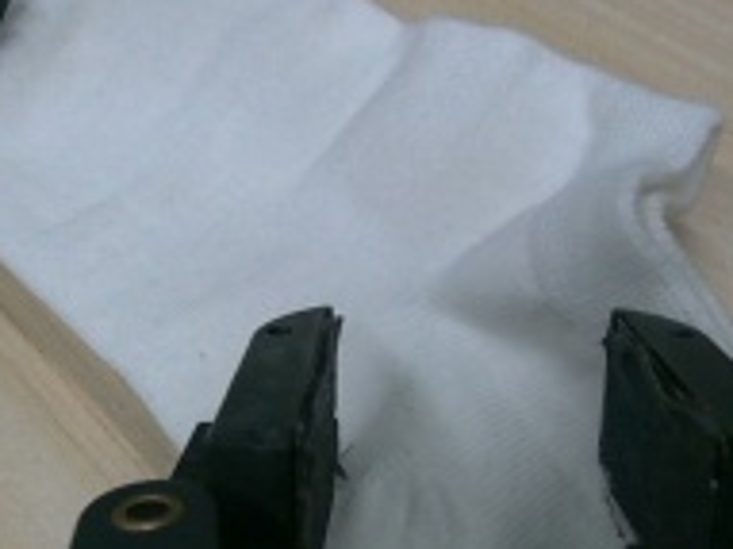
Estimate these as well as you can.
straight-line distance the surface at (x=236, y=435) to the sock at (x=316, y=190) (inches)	2.5
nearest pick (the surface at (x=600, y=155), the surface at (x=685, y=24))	surface at (x=600, y=155)
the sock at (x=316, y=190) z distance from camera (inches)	5.0
